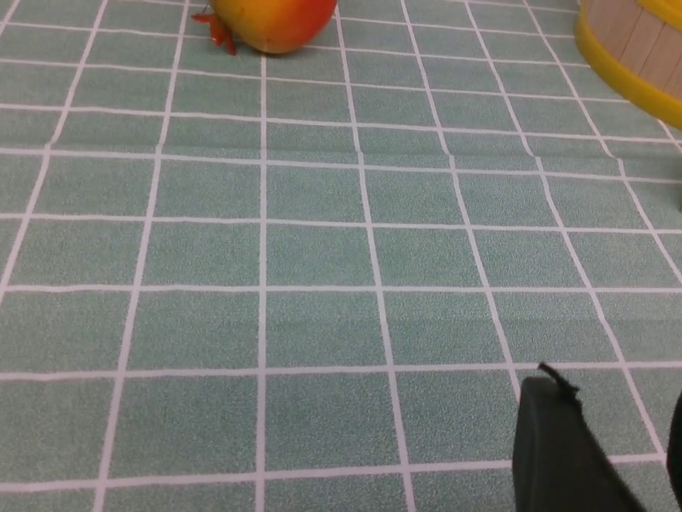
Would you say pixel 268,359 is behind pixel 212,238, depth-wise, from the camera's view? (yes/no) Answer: no
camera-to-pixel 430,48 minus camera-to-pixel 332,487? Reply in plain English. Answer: Behind pixel 332,487, at a greater camera distance, sits pixel 430,48, by 19.9 centimetres.
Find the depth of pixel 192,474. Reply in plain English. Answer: In this image, the depth of pixel 192,474 is roughly 20.4 centimetres.
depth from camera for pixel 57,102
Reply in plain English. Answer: The depth of pixel 57,102 is 32.3 centimetres.
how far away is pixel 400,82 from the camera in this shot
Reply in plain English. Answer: In this image, the depth of pixel 400,82 is roughly 37.4 centimetres.
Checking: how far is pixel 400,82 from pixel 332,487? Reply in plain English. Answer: Pixel 400,82 and pixel 332,487 are 24.6 centimetres apart.
